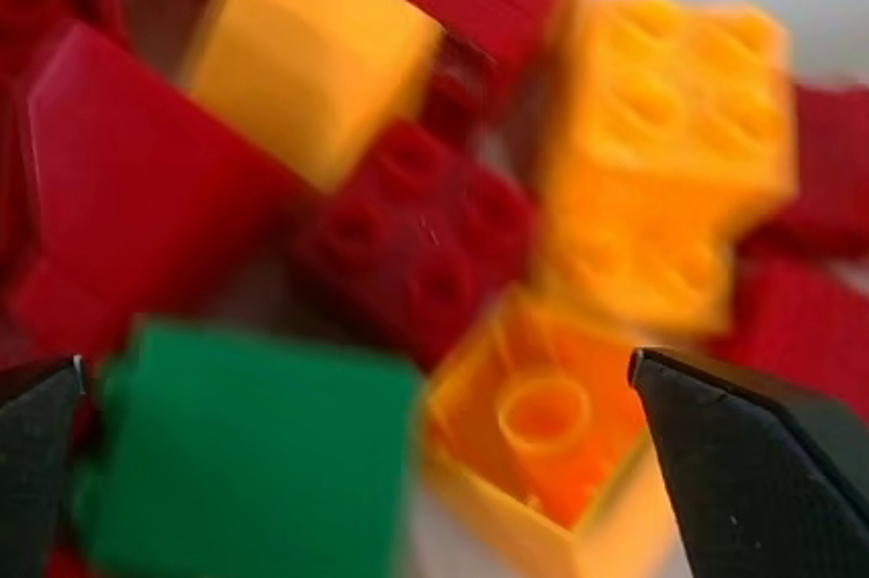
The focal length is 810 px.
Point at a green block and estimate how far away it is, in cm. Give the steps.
Location: (250, 466)
Edges: (104, 447), (407, 491)
Span in pixels = √((407 − 104)² + (491 − 447)²) = 306 px
Actual span ≈ 3.8 cm
Distance = focal length × actual span / span in pixels = 810 × 3.8 / 306 = 10.1 cm
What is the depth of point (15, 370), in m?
0.087
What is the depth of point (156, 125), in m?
0.111
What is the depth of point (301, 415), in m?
0.100
